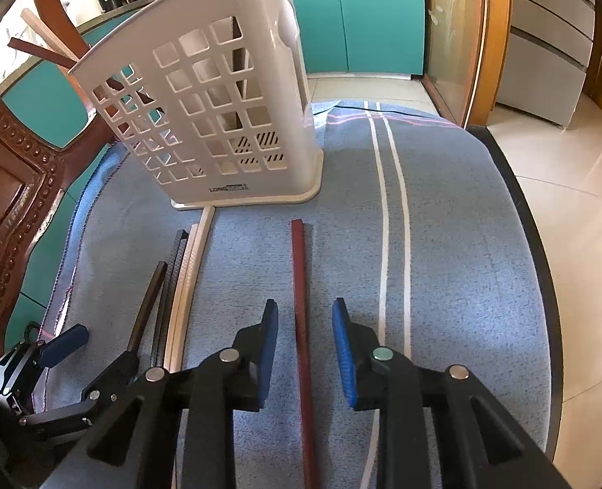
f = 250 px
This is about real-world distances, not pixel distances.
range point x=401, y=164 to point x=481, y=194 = 6 cm
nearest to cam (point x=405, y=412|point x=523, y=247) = Point x=405, y=412
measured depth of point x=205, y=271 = 16 cm
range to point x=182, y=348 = 13 cm
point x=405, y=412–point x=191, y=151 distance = 17 cm
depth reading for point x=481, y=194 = 14 cm
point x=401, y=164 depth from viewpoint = 17 cm
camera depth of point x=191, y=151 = 15 cm
